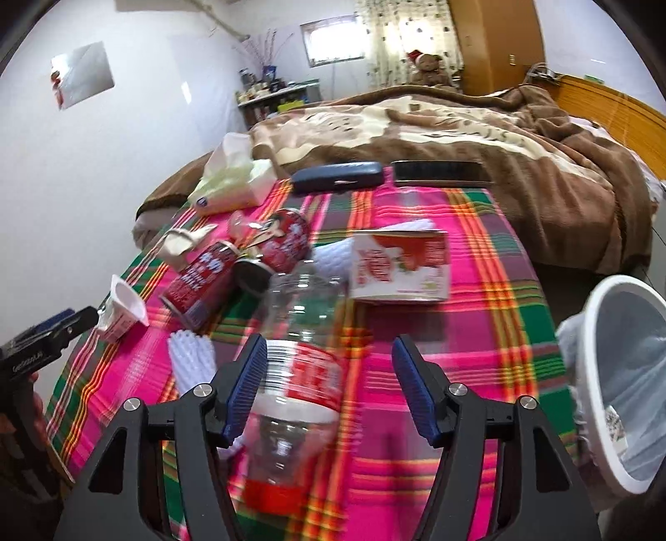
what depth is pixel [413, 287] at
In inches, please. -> 6.6 in or so.
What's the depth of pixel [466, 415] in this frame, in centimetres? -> Close to 6.0 cm.
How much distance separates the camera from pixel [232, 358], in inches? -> It's about 7.6 in away.
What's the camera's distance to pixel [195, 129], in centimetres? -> Maybe 149.3 cm.
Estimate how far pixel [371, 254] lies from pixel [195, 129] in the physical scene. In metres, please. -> roughly 1.971 m
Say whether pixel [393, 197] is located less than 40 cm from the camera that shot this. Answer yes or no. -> yes
